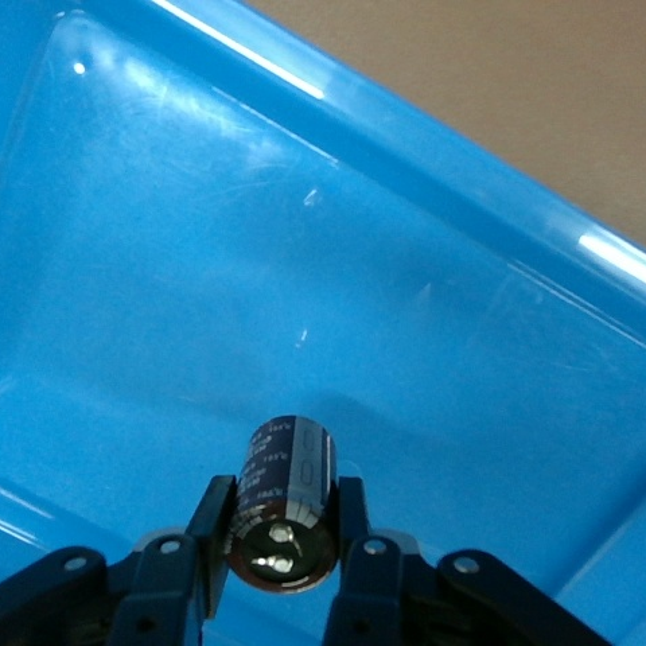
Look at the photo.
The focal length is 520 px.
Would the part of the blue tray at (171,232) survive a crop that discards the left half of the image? no
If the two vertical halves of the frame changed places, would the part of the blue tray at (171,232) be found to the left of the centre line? no
